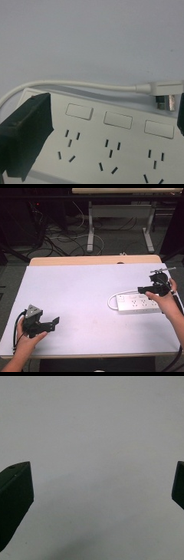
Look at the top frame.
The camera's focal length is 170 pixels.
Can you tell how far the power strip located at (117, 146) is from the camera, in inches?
Approximately 6.6 inches.
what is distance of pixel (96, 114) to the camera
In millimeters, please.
185 millimeters or so.
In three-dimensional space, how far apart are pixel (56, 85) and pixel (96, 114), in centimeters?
~8.0 centimeters
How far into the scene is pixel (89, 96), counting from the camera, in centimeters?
Depth: 22.1 centimeters.
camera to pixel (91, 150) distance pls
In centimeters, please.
17.0 centimeters from the camera.
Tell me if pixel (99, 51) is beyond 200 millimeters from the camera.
yes
